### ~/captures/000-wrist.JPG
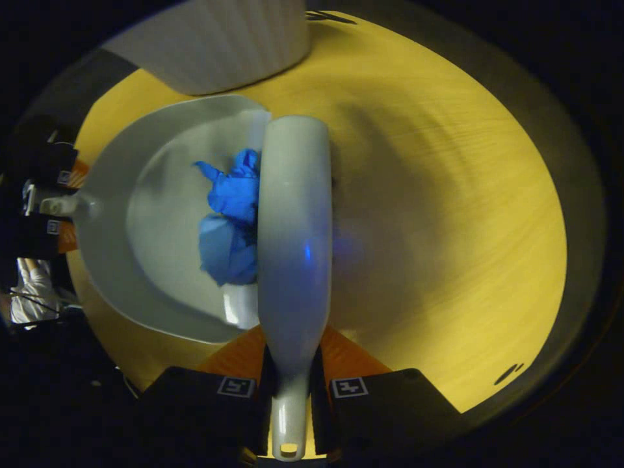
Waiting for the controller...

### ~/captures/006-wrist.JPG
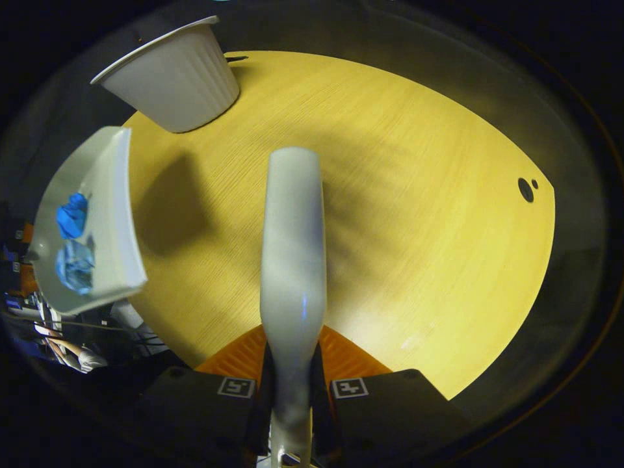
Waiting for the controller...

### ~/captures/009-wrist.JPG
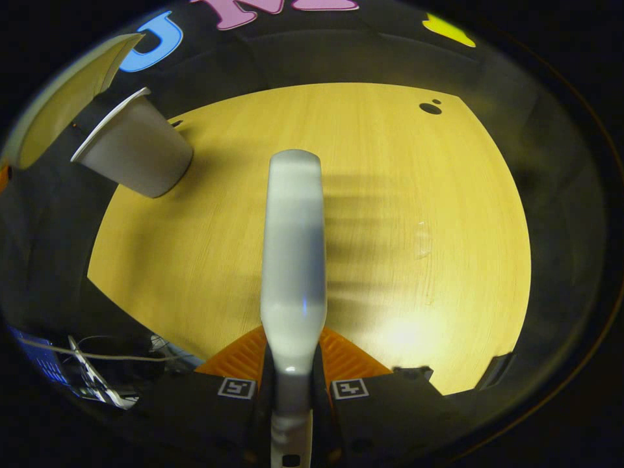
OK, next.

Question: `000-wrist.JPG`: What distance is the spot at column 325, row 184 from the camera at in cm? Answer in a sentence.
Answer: The range from the camera to the spot at column 325, row 184 is 10.1 cm.

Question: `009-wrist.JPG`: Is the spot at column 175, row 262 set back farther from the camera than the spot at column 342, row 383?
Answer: Yes

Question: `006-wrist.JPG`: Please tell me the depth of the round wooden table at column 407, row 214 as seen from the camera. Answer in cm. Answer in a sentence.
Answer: The camera depth at the round wooden table at column 407, row 214 is 16.8 cm.

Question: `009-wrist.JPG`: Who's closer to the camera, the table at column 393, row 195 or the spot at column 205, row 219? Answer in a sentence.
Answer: Measured from the camera, the closer of the table at column 393, row 195 and the spot at column 205, row 219 is the table at column 393, row 195.

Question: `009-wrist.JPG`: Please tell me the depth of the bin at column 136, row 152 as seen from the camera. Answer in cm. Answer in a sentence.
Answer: The camera's distance to the bin at column 136, row 152 comes out to 23.1 cm.

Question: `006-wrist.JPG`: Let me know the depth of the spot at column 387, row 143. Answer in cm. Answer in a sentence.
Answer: Measured from the camera, the spot at column 387, row 143 is 17.5 cm away.

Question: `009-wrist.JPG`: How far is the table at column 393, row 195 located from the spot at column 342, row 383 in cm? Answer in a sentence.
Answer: A string stretched from the table at column 393, row 195 to the spot at column 342, row 383 would measure 24.2 cm.

